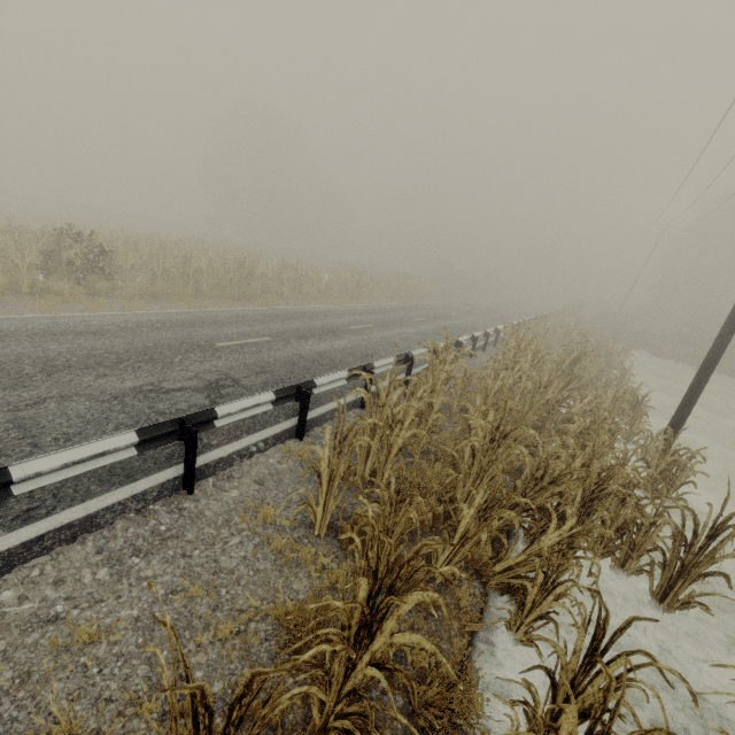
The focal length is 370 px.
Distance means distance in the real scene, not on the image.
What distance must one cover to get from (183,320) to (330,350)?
430 cm

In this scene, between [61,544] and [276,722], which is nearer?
[276,722]

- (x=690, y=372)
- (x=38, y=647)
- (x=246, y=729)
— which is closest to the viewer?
(x=246, y=729)

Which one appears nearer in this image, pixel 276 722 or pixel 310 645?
pixel 276 722

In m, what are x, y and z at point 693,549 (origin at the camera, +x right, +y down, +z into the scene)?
(3.94, 2.20, 4.45)

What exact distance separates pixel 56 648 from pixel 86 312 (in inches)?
388

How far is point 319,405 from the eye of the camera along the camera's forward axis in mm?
7230

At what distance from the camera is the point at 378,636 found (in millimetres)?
2186

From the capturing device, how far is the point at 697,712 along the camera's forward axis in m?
3.82

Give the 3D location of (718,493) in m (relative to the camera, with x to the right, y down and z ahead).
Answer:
(8.72, 3.13, 9.13)

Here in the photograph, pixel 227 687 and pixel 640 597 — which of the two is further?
pixel 640 597

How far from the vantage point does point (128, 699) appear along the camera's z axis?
255cm

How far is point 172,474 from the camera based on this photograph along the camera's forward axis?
4535 millimetres

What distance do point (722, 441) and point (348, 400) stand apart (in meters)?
15.0

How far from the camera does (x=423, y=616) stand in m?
3.64

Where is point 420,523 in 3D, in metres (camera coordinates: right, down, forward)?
(0.69, 2.00, 4.72)

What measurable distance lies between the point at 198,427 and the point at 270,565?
1.90 m

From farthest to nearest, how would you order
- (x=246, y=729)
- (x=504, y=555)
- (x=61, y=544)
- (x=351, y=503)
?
(x=351, y=503)
(x=504, y=555)
(x=61, y=544)
(x=246, y=729)

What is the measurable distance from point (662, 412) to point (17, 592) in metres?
20.2

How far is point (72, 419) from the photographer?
5020 millimetres

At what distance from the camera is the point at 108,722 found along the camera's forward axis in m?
2.42
